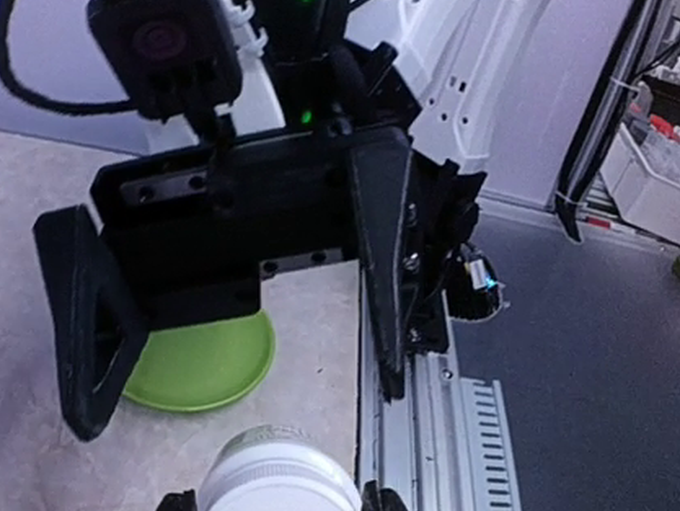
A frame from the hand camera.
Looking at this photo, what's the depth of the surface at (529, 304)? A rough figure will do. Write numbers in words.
Five hundred ninety-six millimetres
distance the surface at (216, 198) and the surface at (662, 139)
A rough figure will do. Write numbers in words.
Seven hundred seventy-four millimetres
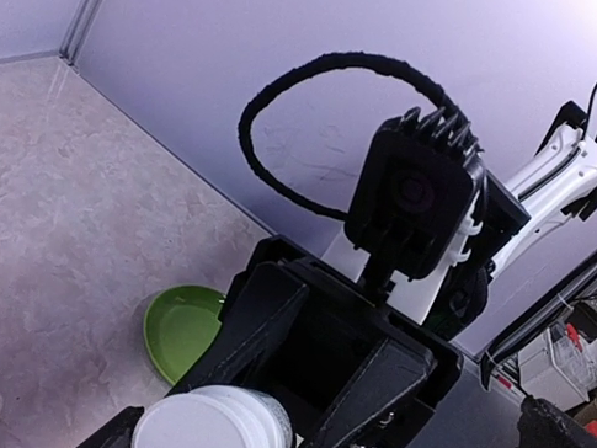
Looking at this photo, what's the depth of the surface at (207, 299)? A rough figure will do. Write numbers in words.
Four hundred ninety millimetres
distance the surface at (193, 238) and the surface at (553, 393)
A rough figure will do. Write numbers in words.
Seven hundred fifty-three millimetres
